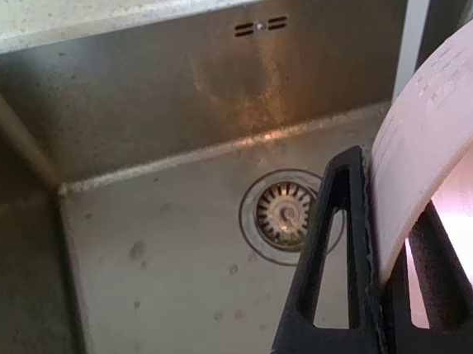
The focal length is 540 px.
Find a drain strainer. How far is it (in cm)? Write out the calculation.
Position in the image: (276, 210)
Endpoints: (264, 257), (287, 170)
Apparent span = √((287 − 264)² + (257 − 170)²) = 90 px
True span ≈ 10.0 cm
Depth = focal length × true span / apparent span = 540 × 10.0 / 90 = 60.0 cm
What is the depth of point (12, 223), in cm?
42.6
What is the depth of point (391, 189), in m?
0.104
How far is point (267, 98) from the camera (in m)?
0.550
